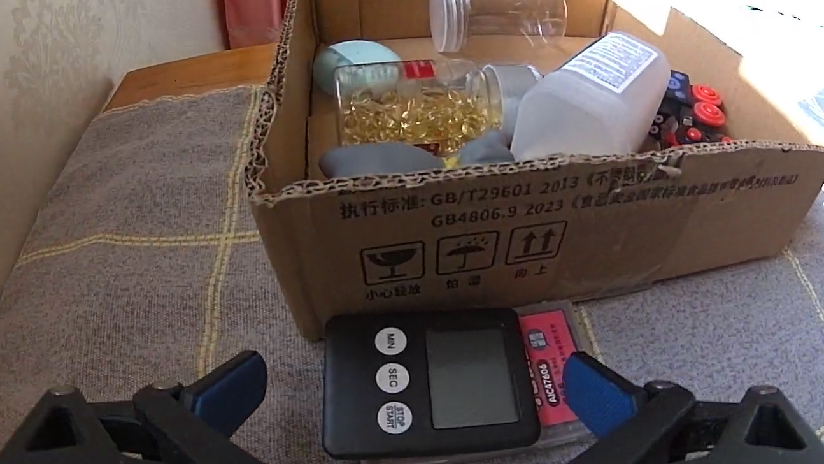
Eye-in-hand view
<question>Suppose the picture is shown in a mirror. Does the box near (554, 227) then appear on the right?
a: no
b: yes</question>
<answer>a</answer>
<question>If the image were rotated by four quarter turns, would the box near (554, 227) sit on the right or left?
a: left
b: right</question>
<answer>b</answer>
